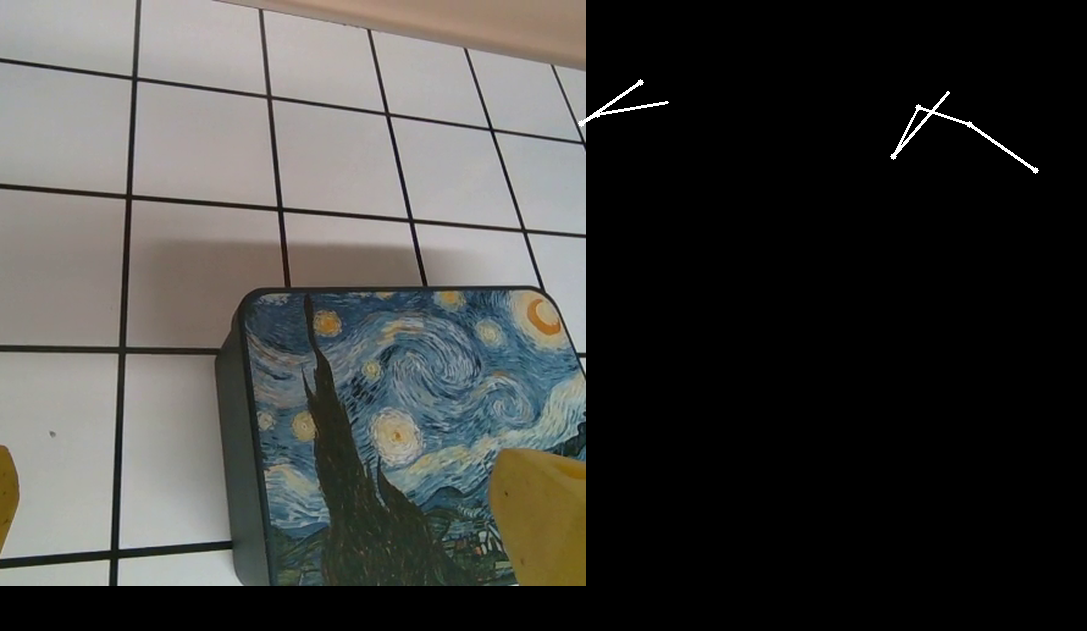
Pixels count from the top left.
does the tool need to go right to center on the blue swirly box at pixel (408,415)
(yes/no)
Yes.
